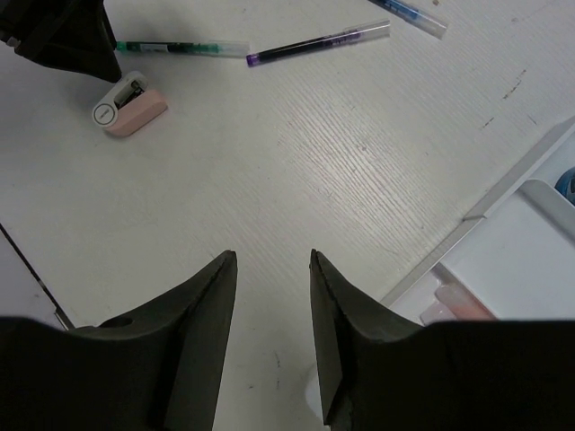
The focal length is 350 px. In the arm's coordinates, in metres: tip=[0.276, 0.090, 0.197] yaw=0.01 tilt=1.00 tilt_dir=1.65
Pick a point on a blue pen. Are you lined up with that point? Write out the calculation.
Blue pen: pixel (414, 15)
Spot straight below the gripper: (300, 259)
Gap right in the image ≈ 0.108 m
Gap up in the image ≈ 0.234 m
Image right, in the arm's axes = (cos(yaw), sin(yaw)) = (cos(0.01), sin(0.01)) = (1.000, 0.010)
Image up, in the arm's axes = (-sin(yaw), cos(yaw)) = (-0.010, 1.000)
Move = gap right × image right + gap up × image up = 0.108 × (1.000, 0.010) + 0.234 × (-0.010, 1.000) = (0.106, 0.235) m
Target = tip + move = (0.276, 0.090) + (0.106, 0.235) = (0.382, 0.325) m
Length of the move = √(0.106² + 0.235²) = 0.258 m
Lined up (within 0.02 m)? 0.258 ≥ 0.02, so no
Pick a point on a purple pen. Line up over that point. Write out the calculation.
Purple pen: pixel (374, 30)
Spot straight below the gripper: (300, 259)
Gap right in the image ≈ 0.070 m
Gap up in the image ≈ 0.221 m
Image right, in the arm's axes = (cos(yaw), sin(yaw)) = (cos(0.01), sin(0.01)) = (1.000, 0.010)
Image up, in the arm's axes = (-sin(yaw), cos(yaw)) = (-0.010, 1.000)
Move = gap right × image right + gap up × image up = 0.070 × (1.000, 0.010) + 0.221 × (-0.010, 1.000) = (0.068, 0.222) m
Target = tip + move = (0.276, 0.090) + (0.068, 0.222) = (0.344, 0.312) m
Length of the move = √(0.068² + 0.222²) = 0.232 m
Lined up before moving (within 0.02 m)? 0.232 ≥ 0.02, so no
